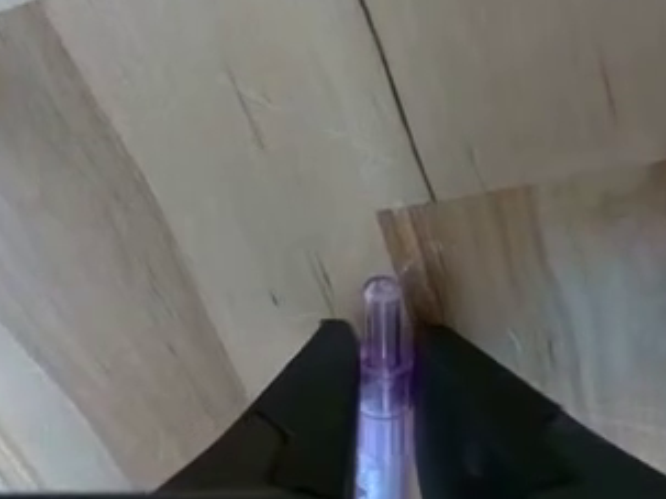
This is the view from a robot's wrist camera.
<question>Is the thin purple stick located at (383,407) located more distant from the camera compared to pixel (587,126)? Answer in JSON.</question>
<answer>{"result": true}</answer>
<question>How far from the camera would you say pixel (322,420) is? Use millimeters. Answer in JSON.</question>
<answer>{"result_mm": 72}</answer>
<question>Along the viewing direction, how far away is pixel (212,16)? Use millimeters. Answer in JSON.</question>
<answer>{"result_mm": 86}</answer>
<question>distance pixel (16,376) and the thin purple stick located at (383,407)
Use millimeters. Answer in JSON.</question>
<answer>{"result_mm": 68}</answer>
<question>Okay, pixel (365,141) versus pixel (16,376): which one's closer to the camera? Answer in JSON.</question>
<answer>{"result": "pixel (365,141)"}</answer>
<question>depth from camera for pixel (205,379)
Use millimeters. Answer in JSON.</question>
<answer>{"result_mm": 120}</answer>
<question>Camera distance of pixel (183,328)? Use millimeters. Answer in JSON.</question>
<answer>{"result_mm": 115}</answer>
